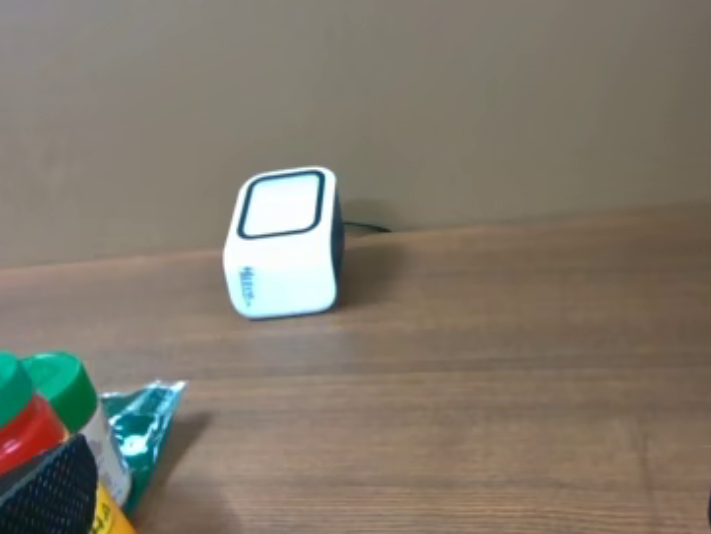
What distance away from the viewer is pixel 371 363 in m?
0.459

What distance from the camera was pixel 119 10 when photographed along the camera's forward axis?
600 millimetres

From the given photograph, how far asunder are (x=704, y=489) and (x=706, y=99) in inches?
14.73

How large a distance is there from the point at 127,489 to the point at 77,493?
0.986ft

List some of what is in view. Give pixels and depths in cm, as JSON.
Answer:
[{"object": "scanner", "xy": [284, 243], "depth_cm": 52.2}]

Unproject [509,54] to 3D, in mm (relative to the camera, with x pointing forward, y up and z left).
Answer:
(552, 189, -137)

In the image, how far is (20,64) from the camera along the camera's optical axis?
644 mm

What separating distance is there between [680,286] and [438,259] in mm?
207

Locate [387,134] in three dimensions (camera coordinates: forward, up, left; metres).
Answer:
(0.609, 0.127, -0.031)

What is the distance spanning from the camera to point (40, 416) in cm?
24.7

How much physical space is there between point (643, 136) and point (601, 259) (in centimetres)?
13.1

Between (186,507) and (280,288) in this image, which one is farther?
(280,288)

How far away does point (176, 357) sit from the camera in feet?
1.695

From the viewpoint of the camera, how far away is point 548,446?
352 mm

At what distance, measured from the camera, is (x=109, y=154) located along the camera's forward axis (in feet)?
2.214

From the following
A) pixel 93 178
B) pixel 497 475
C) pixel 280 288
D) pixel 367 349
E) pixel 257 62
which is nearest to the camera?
pixel 497 475

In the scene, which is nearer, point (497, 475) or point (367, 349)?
point (497, 475)

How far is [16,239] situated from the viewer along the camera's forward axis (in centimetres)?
74.8
